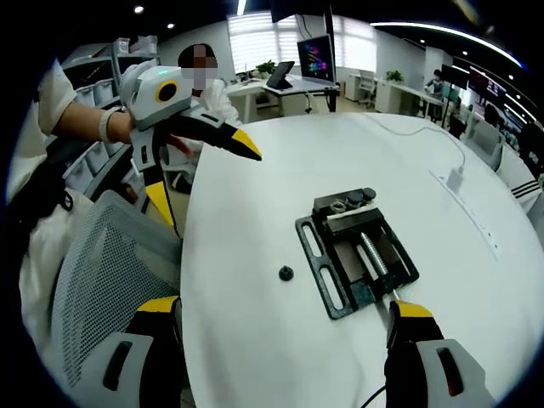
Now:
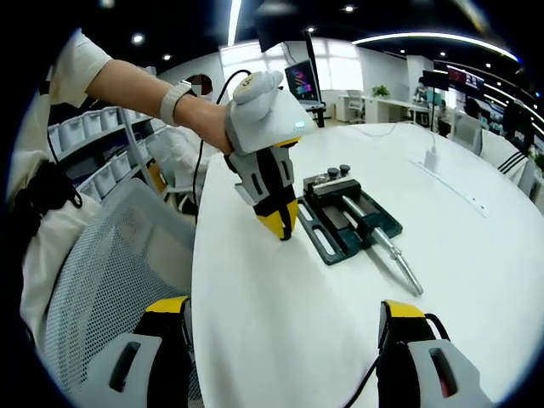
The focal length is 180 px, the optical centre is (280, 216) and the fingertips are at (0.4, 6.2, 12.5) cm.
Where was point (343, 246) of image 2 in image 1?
[353, 302]
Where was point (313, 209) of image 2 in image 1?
[322, 239]
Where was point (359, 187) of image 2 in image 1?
[382, 219]
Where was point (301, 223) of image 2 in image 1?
[307, 259]
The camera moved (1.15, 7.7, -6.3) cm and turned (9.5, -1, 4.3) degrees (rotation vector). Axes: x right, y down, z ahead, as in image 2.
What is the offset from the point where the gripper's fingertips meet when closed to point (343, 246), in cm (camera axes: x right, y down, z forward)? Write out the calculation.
In image 1: (353, 302)
Lens distortion: too large to triangulate
Depth ≈ 21.6 cm
Right of the camera ≈ 8.0 cm
Down from the camera ≈ 3.8 cm
Offset = (right, down, depth) - fingertips = (8.0, 3.8, 21.6) - (0.4, 6.2, 12.5) = (7.6, -2.4, 9.1) cm
Between the fingers? no
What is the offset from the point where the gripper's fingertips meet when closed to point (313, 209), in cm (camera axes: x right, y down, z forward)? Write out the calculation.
In image 1: (322, 239)
Lens distortion: small
With the camera's turn undone = (322, 239) rotated by (-9.5, 1, -4.3) degrees = (330, 267)
Shift in y = 267 - 209 = 58 px
Pixels from centre = 267 - 216 = 51 px
Depth = (focal length * move down - pixels from centre * move ahead) / shift = (180 * 7.7 - 51 * (-6.3)) / 58 = (1386 - (-321.3)) / 58 = 1707.3 / 58 = 29.4 cm
Right of the camera = (x - centre x) * depth / focal length = (313 - 280) * 29.4 / 180 = 5.4 cm
Down from the camera = (y - centre y) * depth / focal length = (209 - 216) * 29.4 / 180 = -1.1 cm
Offset = (right, down, depth) - fingertips = (5.4, -1.1, 29.4) - (0.4, 6.2, 12.5) = (5.0, -7.3, 16.9) cm
Between the fingers? no
